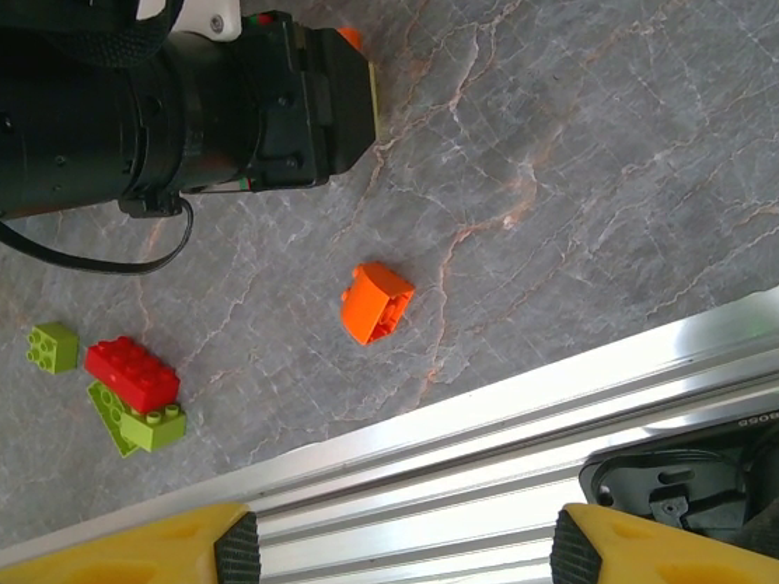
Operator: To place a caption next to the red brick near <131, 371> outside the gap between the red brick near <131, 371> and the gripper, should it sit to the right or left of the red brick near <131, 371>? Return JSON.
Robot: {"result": "left"}
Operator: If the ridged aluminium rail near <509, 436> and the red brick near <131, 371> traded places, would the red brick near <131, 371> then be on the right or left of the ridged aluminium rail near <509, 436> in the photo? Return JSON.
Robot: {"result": "right"}
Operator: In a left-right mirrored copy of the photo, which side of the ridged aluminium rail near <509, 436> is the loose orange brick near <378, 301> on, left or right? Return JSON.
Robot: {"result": "right"}
